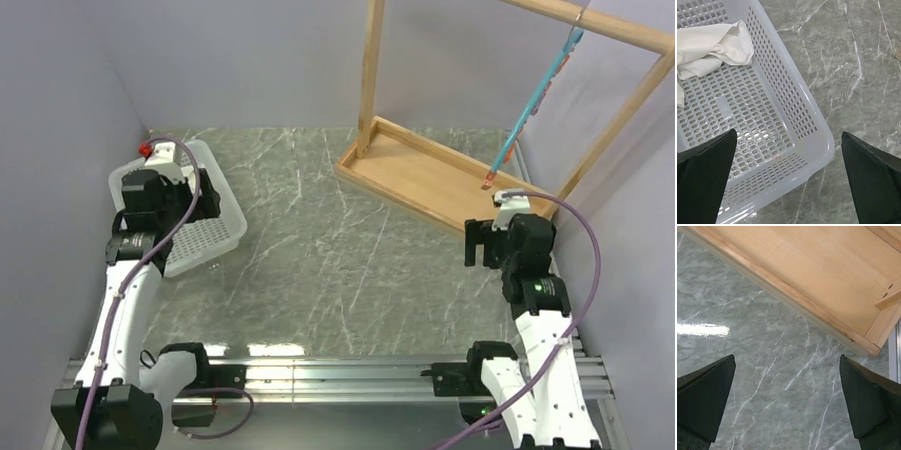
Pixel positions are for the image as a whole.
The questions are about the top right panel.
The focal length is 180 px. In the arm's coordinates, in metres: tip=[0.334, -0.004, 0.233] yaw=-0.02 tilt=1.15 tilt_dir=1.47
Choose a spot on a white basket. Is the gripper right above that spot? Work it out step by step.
White basket: at (787, 93)
Going straight down, the gripper lands at: (774, 151)
Gap right in the picture ≈ 0.015 m
Gap up in the picture ≈ 0.096 m
Picture right, in the arm's axes = (cos(yaw), sin(yaw)) = (cos(-0.02), sin(-0.02)) = (1.000, -0.020)
Picture up, in the arm's axes = (-sin(yaw), cos(yaw)) = (0.020, 1.000)
Move = gap right × picture right + gap up × picture up = 0.015 × (1.000, -0.020) + 0.096 × (0.020, 1.000) = (0.017, 0.096) m
New position = tip + move = (0.334, -0.004) + (0.017, 0.096) = (0.351, 0.092) m
Distance to move = √(0.017² + 0.096²) = 0.097 m
Lined up (within 0.02 m)? 0.097 ≥ 0.02, so no
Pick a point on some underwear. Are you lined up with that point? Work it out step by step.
Underwear: at (698, 51)
Going straight down, the gripper lands at: (774, 151)
Gap right in the picture ≈ -0.152 m
Gap up in the picture ≈ 0.176 m
Picture right, in the arm's axes = (cos(yaw), sin(yaw)) = (cos(-0.02), sin(-0.02)) = (1.000, -0.020)
Picture up, in the arm's axes = (-sin(yaw), cos(yaw)) = (0.020, 1.000)
Move = gap right × picture right + gap up × picture up = -0.152 × (1.000, -0.020) + 0.176 × (0.020, 1.000) = (-0.148, 0.179) m
New position = tip + move = (0.334, -0.004) + (-0.148, 0.179) = (0.186, 0.175) m
Distance to move = √((-0.148)² + 0.179²) = 0.232 m
Lined up (within 0.02 m)? 0.232 ≥ 0.02, so no
